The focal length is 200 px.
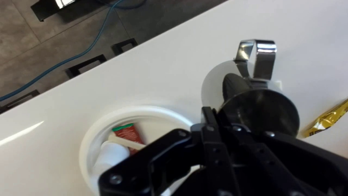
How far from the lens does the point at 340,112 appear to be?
0.321 metres

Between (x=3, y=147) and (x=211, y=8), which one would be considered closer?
(x=211, y=8)

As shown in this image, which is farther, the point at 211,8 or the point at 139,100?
the point at 139,100

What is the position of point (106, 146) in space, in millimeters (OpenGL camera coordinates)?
(-116, -80, -333)

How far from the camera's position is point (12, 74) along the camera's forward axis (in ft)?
3.957

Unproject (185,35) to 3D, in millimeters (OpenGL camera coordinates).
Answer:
(15, 94, -296)

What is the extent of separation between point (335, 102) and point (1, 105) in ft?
5.280

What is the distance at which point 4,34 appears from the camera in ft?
3.704

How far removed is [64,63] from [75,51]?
10.2 cm

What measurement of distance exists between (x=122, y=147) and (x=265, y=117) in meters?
0.250

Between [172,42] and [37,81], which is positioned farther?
[37,81]

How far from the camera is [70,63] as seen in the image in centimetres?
119.7

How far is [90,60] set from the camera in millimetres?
514

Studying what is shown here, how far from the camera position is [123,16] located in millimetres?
1113

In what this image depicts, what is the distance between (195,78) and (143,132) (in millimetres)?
125

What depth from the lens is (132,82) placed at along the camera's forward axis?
317 mm

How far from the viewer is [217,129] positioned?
0.416 ft
